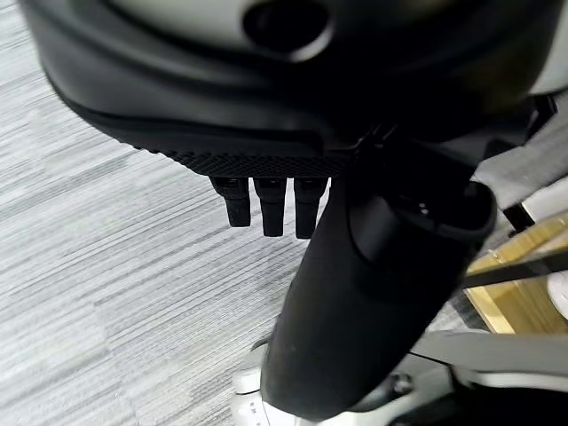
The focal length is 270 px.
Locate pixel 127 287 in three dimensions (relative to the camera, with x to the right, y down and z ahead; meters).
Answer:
(-0.335, 0.127, 0.533)

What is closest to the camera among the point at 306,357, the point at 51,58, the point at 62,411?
the point at 51,58

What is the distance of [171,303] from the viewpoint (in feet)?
1.74

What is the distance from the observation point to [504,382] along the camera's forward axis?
7.5cm

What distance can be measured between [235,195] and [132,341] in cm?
51.5

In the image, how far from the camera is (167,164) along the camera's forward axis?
23.84 inches

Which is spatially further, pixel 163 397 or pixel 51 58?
pixel 163 397

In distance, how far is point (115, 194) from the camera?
58.2 centimetres

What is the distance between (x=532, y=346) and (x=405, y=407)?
1.75 inches

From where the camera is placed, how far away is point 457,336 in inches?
4.17

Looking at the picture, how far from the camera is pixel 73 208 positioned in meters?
0.57

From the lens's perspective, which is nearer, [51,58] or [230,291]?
[51,58]

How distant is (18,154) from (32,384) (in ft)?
1.60

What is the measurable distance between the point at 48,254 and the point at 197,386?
40.2 centimetres

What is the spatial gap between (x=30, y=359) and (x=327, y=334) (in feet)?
2.27

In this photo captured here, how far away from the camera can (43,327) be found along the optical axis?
1.652ft

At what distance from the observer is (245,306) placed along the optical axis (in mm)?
539

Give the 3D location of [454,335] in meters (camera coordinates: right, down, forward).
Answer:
(0.065, 0.046, 0.109)

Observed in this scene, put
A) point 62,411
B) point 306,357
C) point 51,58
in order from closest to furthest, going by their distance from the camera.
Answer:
point 51,58 → point 306,357 → point 62,411

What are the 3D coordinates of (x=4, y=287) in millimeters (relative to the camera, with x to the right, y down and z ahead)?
(-573, 127, 516)

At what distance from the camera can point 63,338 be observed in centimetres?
50.1

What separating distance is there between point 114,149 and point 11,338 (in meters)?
0.42

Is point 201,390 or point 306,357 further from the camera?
point 201,390
